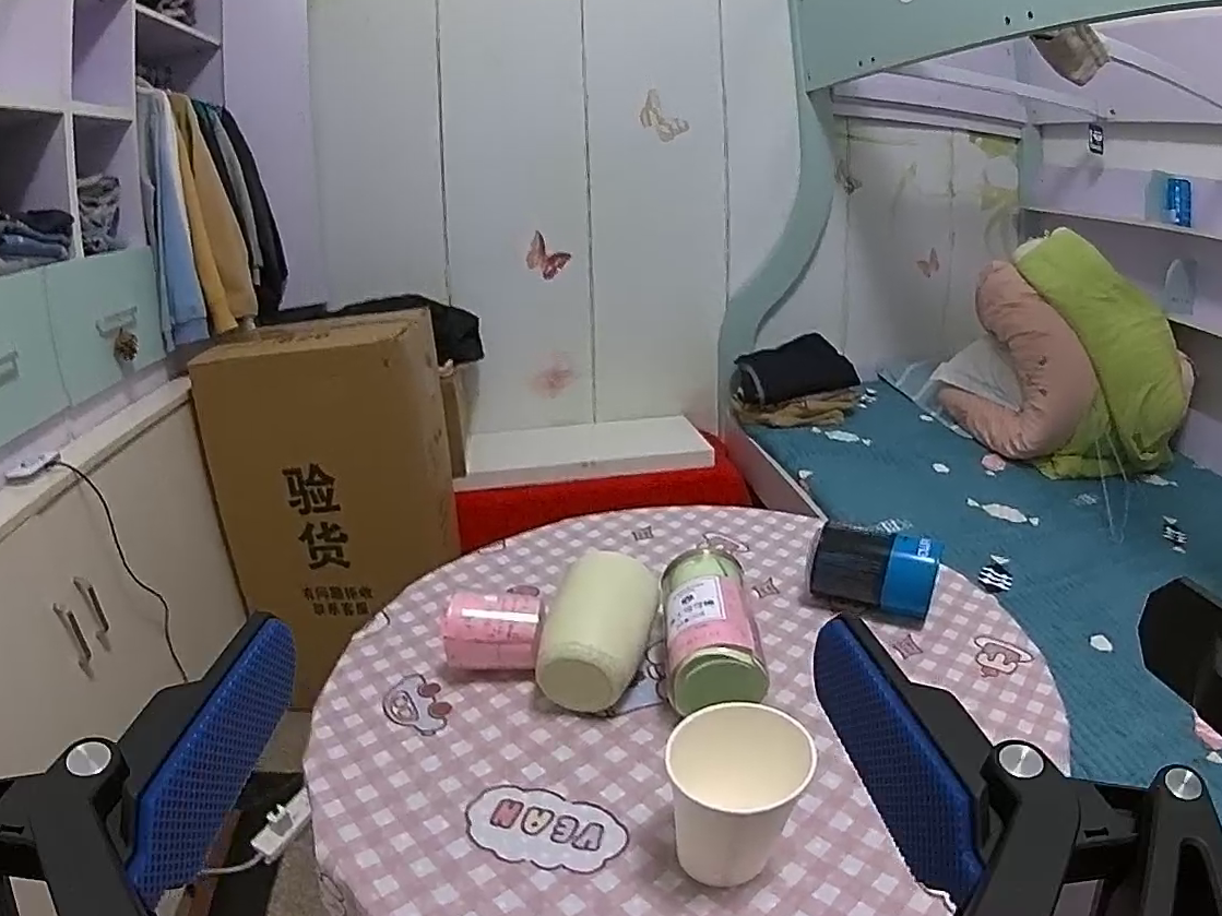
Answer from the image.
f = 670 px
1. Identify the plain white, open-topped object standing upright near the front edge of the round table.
It is a white disposable cup, likely made of paper.
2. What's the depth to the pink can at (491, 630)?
47.4 cm.
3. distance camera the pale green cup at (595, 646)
42.6 cm.
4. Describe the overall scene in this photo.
A round table with a pink checkered cover stands in a bedroom, holding a white cup and several containers lying on their sides. Behind it are a large brown box, hanging clothes, and a bed with teal bedding and a heap of pink and green bedding. Two black gripper fingers with blue pads reach in from the sides.
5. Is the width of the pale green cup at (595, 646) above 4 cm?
Yes.
